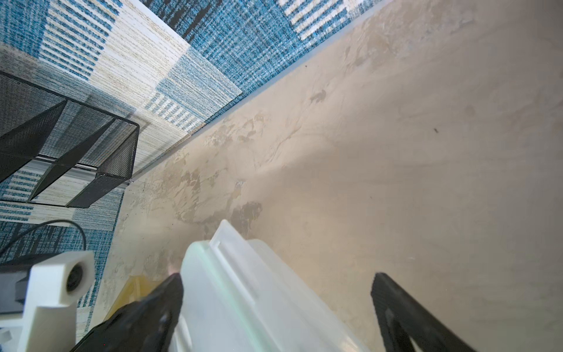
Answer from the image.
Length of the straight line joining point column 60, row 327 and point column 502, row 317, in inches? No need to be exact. Roughly 12 inches in a straight line.
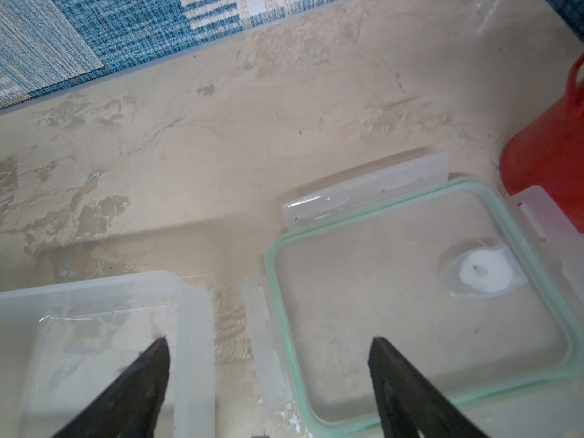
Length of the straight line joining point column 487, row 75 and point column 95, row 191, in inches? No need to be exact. Roughly 17 inches in a straight line.
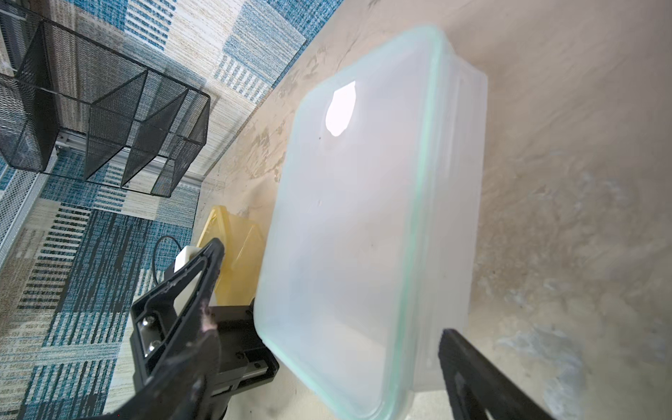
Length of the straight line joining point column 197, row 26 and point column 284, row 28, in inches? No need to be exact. Roughly 6 inches in a straight line.
